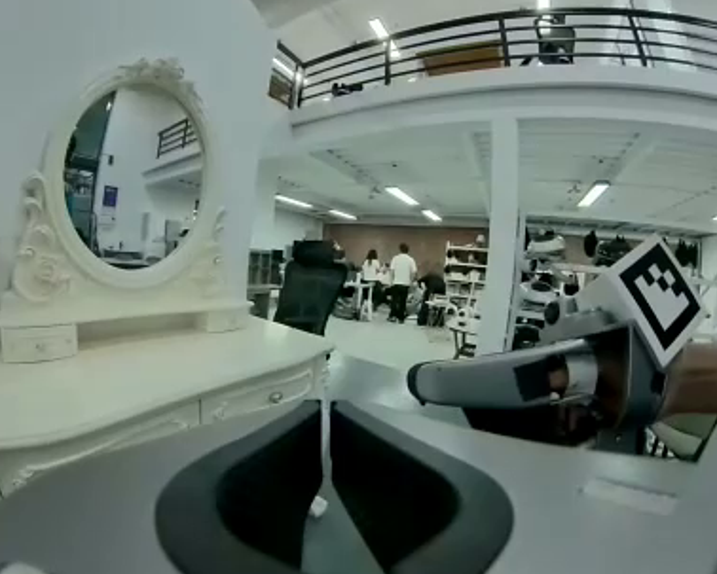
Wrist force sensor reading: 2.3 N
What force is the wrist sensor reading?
The wrist force sensor reads 2.3 N.
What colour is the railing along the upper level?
The railing along the upper level is black.
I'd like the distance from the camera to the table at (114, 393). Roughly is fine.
0.4 metres
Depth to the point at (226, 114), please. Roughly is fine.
0.9 metres
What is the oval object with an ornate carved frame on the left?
It is a mirror.
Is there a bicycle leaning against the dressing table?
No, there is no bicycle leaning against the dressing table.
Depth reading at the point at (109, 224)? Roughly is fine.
0.6 metres
